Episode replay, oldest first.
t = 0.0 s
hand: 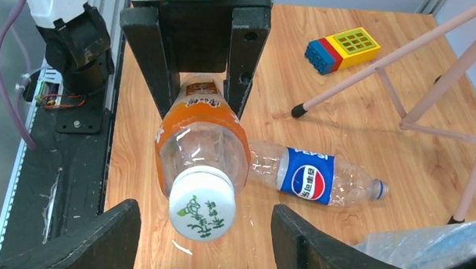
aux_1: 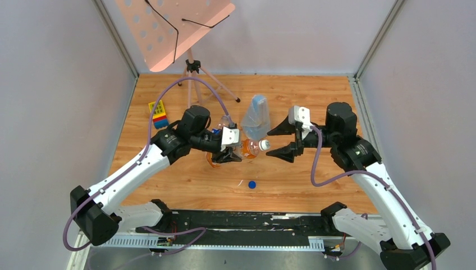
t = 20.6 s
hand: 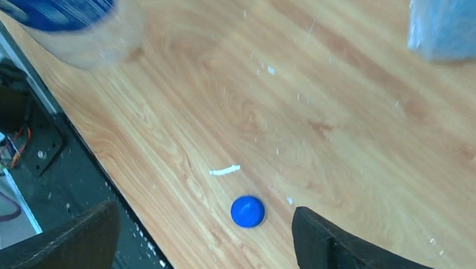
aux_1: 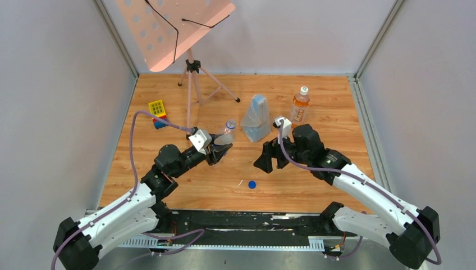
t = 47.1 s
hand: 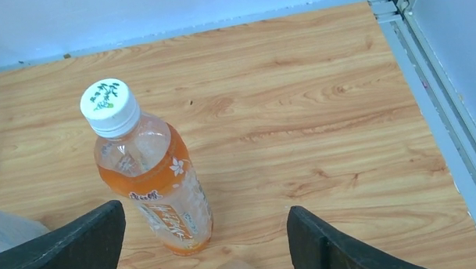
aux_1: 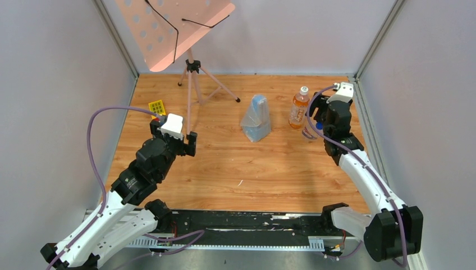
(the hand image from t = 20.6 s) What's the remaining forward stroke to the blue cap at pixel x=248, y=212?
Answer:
8.5 cm
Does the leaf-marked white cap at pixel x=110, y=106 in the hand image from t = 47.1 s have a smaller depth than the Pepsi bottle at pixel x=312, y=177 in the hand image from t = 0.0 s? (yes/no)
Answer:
Yes
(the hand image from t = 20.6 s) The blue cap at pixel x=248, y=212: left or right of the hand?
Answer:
Right
